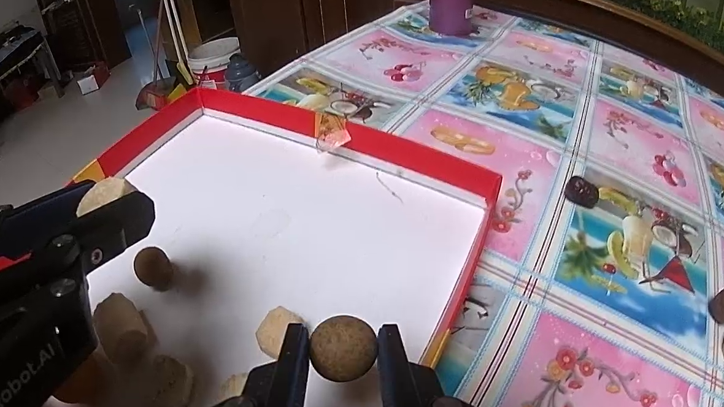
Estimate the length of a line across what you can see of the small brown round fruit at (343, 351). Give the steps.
True size ≈ 2.1 cm
Endpoints: (343, 315), (343, 381)
Size in pixels = 381 - 315 = 66 px
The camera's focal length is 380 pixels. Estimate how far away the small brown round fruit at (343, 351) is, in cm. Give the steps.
Depth = focal length × true size / size in pixels = 380 × 2.1 / 66 = 12.1 cm
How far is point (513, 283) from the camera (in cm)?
19.3
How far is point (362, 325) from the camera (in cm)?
11.6
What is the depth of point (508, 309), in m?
0.183
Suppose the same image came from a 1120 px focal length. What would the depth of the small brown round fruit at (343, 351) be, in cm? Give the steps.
Depth = focal length × true size / size in pixels = 1120 × 2.1 / 66 = 35.6 cm
